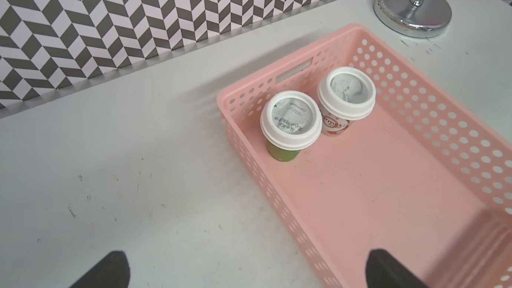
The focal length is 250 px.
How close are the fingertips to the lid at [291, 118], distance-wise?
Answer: 8.7 in
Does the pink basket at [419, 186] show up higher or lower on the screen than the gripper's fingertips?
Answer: higher
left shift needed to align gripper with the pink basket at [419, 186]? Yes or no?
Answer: no
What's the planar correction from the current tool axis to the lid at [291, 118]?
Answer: right 2.8 in, then down 2.1 in
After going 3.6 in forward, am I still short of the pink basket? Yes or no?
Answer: yes
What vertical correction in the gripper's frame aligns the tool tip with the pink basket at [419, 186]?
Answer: down 5.7 in
